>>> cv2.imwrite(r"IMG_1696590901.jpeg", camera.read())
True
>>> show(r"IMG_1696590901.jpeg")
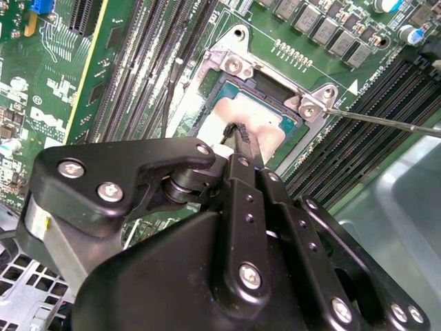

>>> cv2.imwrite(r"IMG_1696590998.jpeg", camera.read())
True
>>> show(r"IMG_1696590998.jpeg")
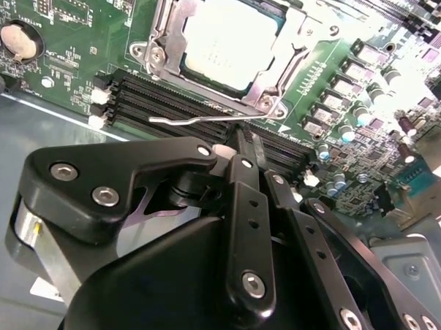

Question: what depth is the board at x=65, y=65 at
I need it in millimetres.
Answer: 183

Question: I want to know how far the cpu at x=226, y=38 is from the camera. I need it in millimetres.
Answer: 152

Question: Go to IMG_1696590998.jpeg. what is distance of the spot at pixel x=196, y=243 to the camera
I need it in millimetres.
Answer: 80

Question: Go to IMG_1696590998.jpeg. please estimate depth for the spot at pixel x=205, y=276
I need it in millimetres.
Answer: 71

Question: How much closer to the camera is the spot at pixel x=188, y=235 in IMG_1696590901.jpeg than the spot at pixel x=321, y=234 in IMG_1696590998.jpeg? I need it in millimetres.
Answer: 23

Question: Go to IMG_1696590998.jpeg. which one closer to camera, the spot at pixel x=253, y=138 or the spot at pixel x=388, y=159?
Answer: spot at pixel x=253, y=138

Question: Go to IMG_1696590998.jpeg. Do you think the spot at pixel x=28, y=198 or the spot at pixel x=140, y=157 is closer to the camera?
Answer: spot at pixel x=28, y=198

